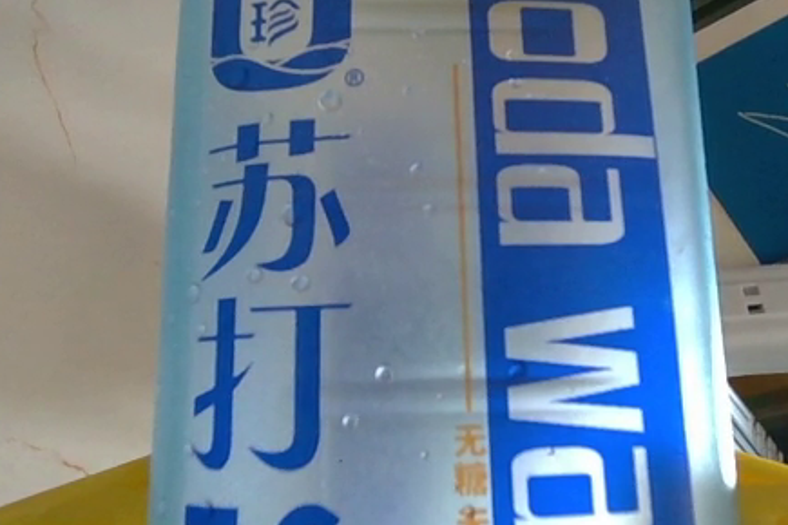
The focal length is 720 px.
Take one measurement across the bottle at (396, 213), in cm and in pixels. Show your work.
Real size ≈ 5.0 cm
Endpoints: (169, 213), (707, 213)
Size in the image = 707 - 169 = 538 px
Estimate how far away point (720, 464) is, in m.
0.060
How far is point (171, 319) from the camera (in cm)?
6.4
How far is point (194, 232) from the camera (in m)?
0.065
